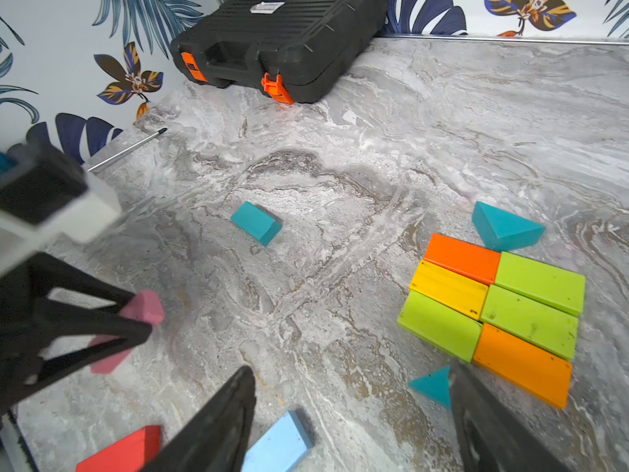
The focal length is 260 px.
gripper to the teal triangle: go left or go right?
Answer:
Measured against the claw, the teal triangle lies right.
From the fingertips, how far forward (along the gripper axis) is the teal triangle?
Answer:
Moving straight along its axis, the tool tip reaches the level of the teal triangle after 14.6cm.
